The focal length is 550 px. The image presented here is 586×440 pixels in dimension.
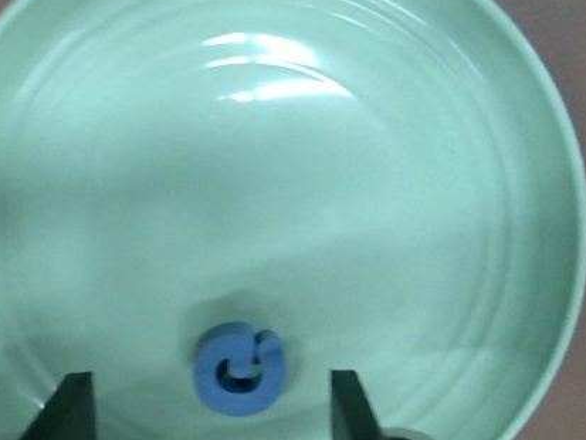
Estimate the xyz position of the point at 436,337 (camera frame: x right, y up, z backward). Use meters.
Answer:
(0.048, -0.039, -0.192)

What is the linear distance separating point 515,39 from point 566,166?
0.040m

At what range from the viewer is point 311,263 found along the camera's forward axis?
184 mm

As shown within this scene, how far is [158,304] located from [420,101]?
107 mm

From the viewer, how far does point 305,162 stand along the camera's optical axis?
0.176 meters

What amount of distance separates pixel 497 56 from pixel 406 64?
0.084 ft

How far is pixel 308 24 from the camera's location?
16.4 centimetres

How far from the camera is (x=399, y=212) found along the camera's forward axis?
0.182 m

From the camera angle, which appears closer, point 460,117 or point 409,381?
point 460,117

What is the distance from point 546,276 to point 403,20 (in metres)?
0.089

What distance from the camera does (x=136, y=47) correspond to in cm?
16.1

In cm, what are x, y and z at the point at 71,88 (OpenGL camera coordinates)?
(-6.8, 4.0, -16.2)

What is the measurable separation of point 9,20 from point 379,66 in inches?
4.21

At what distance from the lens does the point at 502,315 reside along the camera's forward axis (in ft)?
0.611

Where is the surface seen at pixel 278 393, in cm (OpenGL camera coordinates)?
(-0.5, -5.7, -18.3)

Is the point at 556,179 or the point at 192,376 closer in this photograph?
the point at 556,179

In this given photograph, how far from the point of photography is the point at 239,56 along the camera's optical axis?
0.166m

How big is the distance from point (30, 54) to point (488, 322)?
0.166 metres

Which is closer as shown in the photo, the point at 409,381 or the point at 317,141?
the point at 317,141

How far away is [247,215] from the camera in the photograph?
7.02 inches

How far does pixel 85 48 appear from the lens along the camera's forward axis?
15.8 centimetres
